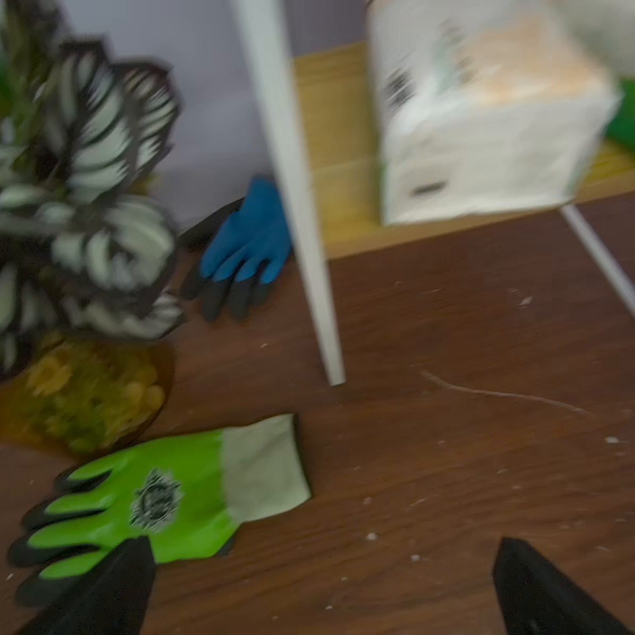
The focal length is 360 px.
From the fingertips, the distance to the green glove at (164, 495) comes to 23 centimeters.
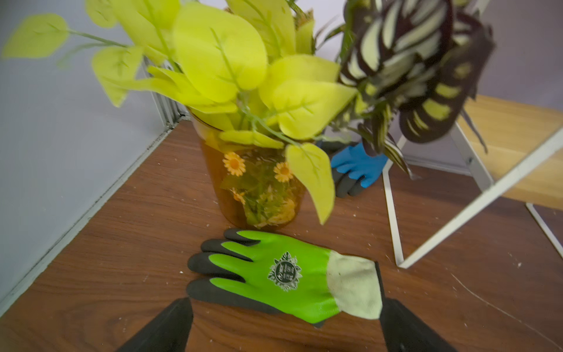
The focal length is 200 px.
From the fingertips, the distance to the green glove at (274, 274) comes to 16 centimeters.
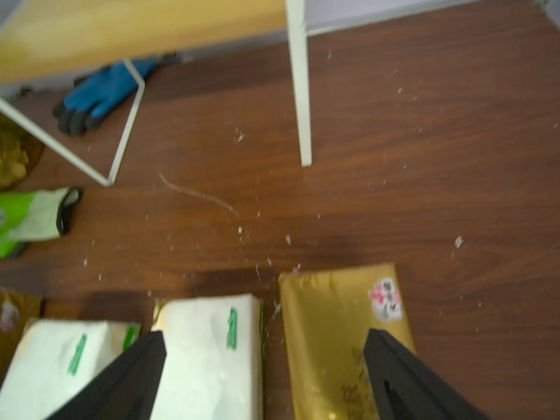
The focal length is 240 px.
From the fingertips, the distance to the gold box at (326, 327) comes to 7 centimeters.
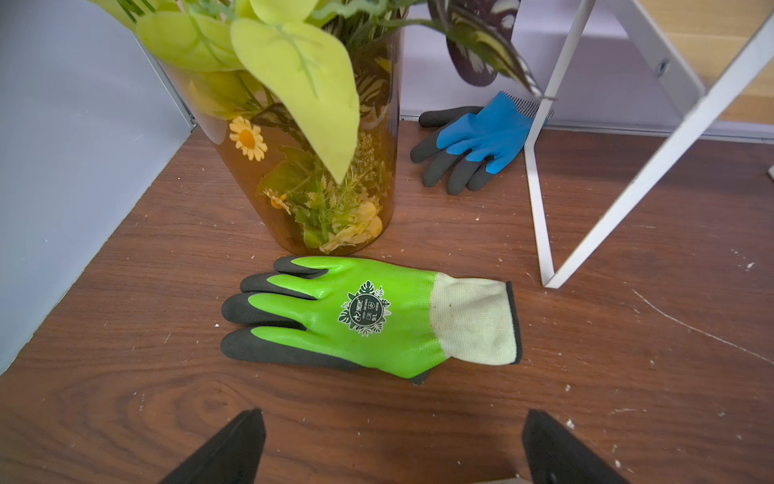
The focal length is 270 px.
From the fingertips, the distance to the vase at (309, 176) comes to 15 centimeters.
